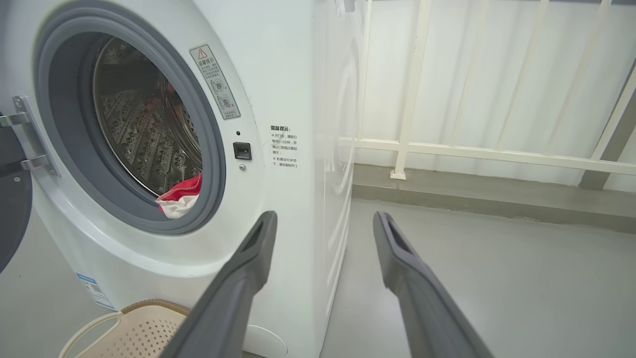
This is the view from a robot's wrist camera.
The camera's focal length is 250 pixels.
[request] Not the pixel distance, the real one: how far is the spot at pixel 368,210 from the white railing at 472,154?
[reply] 0.495m
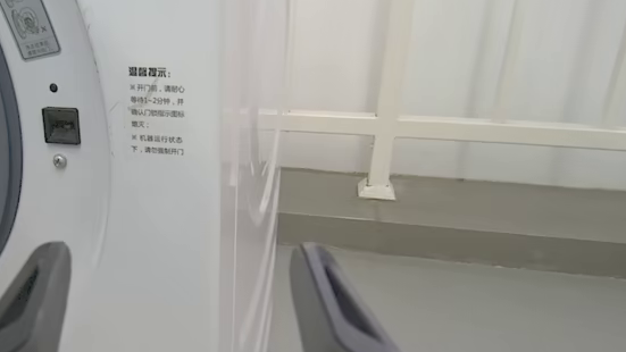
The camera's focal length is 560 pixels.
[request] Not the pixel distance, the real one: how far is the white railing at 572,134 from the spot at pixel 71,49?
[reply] 1.049m
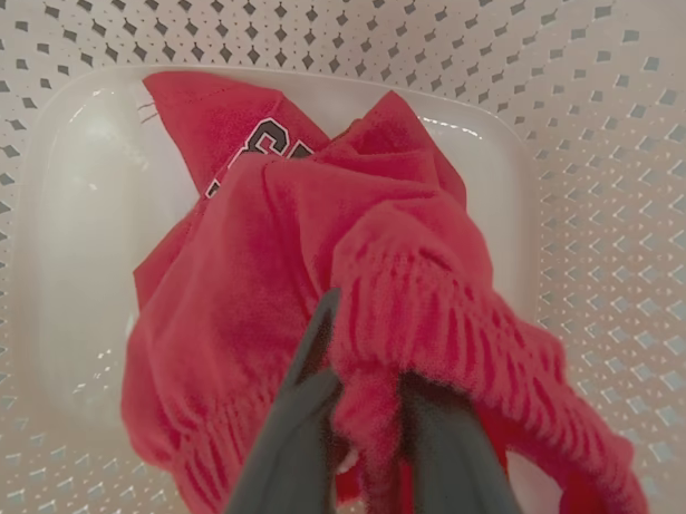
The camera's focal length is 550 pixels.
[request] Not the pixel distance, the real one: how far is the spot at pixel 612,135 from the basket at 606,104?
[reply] 0.011m
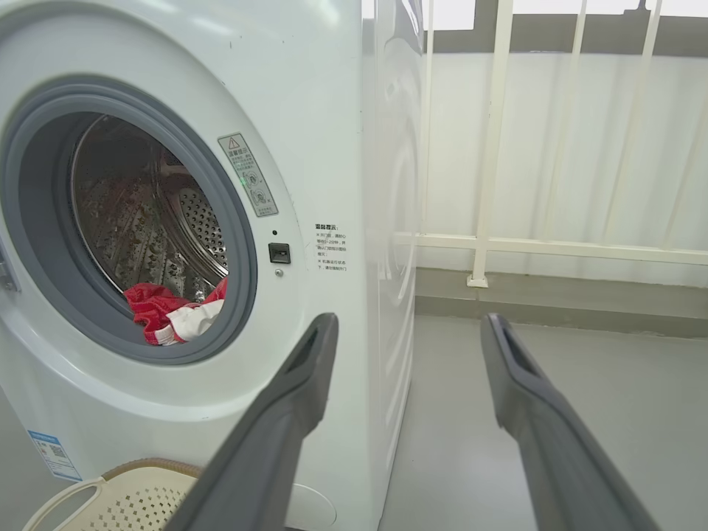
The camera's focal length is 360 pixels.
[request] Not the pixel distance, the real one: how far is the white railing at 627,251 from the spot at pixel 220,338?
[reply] 1.177m
